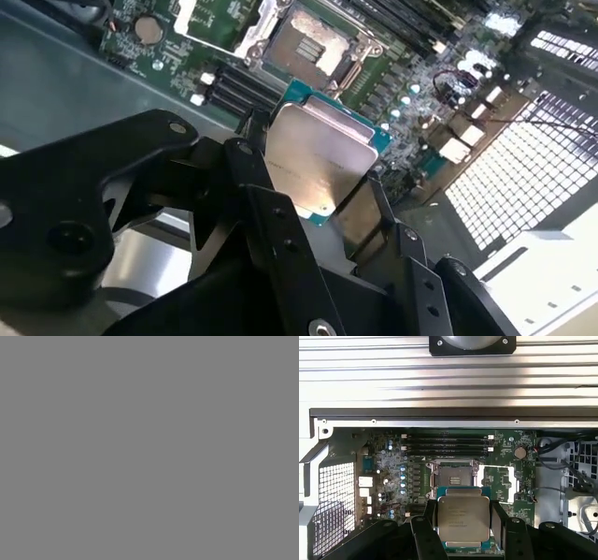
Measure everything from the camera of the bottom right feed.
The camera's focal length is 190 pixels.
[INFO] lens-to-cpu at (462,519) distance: 154 mm.
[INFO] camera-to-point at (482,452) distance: 325 mm.
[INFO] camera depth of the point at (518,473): 329 mm.
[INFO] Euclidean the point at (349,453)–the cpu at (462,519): 193 mm.
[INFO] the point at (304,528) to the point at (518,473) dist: 309 mm.
